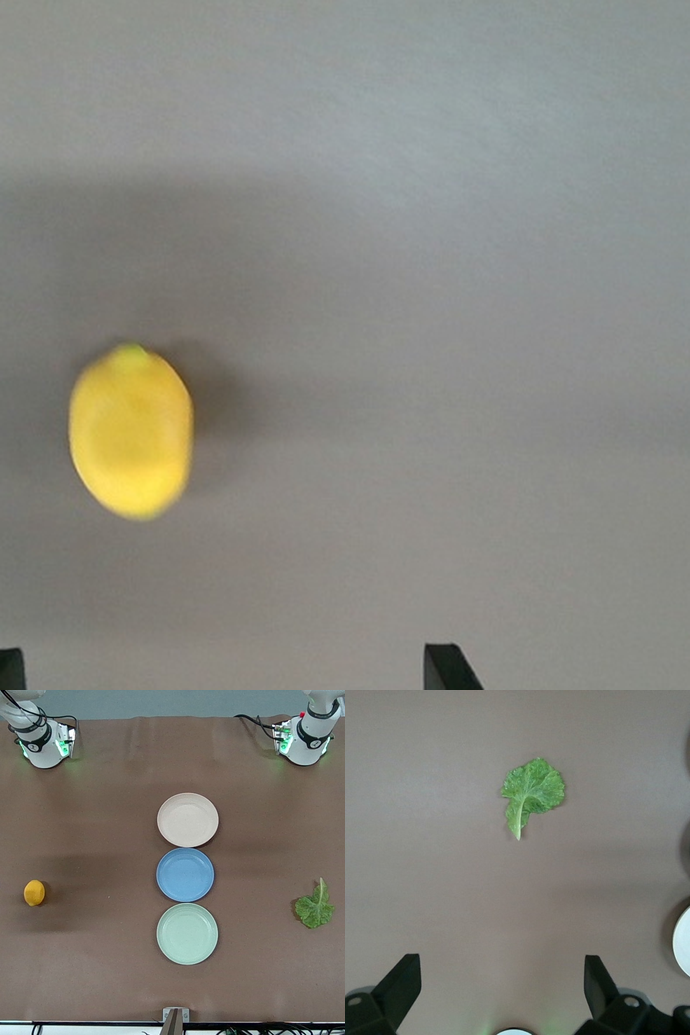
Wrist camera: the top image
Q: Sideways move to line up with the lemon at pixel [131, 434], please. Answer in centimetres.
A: left: 5.6 centimetres
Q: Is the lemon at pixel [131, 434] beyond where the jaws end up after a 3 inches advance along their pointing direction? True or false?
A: true
